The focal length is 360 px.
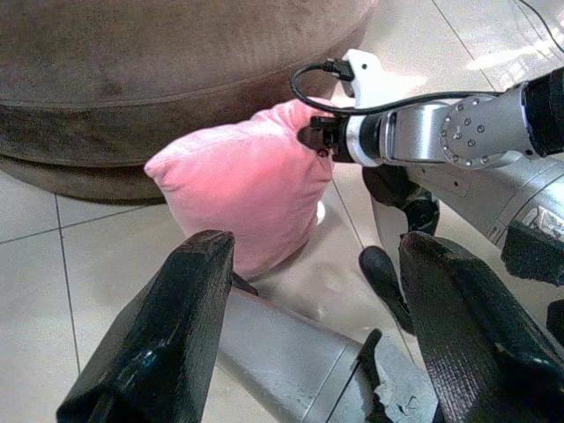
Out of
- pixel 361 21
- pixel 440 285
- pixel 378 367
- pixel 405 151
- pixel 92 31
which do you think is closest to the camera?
pixel 440 285

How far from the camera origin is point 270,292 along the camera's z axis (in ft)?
2.28

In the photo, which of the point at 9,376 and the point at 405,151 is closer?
the point at 405,151

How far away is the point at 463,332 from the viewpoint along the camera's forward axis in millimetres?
69

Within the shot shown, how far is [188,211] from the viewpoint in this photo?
1.414ft

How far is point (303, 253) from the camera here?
0.73m

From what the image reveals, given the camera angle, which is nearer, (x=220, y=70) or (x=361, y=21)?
(x=220, y=70)

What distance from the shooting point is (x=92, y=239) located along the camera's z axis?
2.265 ft

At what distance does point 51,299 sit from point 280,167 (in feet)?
1.70

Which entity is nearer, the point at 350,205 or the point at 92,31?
the point at 92,31

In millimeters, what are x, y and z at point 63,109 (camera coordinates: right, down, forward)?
(-259, -121, 413)

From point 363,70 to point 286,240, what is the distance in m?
0.28

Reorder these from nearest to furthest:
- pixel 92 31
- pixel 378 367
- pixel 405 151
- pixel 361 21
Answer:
pixel 378 367, pixel 405 151, pixel 92 31, pixel 361 21

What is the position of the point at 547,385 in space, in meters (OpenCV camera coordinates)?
(0.040, 0.027, 0.056)

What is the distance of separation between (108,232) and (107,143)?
0.28 meters

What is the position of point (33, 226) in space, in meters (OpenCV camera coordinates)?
(-0.491, 0.025, 0.690)

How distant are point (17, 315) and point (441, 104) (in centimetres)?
73.9

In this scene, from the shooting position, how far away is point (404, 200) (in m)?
0.48

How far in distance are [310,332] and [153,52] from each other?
0.35 meters

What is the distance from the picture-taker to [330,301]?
2.290 ft

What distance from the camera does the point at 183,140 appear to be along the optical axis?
1.315 ft

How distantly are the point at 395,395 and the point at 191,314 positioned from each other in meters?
0.19

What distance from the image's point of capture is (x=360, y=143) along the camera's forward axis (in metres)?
0.35
